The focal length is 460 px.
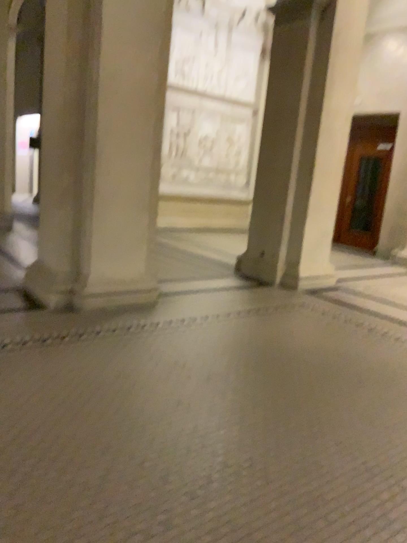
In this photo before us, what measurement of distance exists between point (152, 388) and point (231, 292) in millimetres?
2410

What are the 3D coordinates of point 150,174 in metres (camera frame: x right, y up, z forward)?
(-0.45, 0.79, 3.94)

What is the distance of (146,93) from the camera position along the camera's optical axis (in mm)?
3791

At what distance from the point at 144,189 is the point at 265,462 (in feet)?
8.51

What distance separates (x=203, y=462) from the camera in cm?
190

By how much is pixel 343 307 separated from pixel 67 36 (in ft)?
11.6

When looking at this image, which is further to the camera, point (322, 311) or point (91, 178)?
point (322, 311)

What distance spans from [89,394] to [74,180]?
196 cm

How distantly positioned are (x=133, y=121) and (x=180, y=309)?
1.66 meters

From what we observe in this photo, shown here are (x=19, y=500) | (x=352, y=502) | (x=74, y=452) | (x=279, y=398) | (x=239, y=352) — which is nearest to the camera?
(x=19, y=500)

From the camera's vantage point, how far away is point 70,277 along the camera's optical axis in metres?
3.77

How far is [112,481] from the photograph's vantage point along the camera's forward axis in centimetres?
173

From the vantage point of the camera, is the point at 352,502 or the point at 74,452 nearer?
the point at 352,502

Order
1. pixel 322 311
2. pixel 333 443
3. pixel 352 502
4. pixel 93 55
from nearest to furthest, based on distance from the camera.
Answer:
1. pixel 352 502
2. pixel 333 443
3. pixel 93 55
4. pixel 322 311

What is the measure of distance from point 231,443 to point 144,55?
304cm

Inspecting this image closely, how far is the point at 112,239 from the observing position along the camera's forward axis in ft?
12.5

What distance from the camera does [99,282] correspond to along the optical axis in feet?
12.5

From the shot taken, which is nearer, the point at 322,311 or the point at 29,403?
the point at 29,403

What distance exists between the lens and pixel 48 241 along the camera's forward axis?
3740 millimetres

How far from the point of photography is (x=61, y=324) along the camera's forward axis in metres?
3.40

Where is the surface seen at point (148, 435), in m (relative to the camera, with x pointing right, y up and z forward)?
(-0.25, -0.76, 2.06)

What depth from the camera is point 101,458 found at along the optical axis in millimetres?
1857

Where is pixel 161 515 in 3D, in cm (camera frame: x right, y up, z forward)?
(-14, -87, 158)
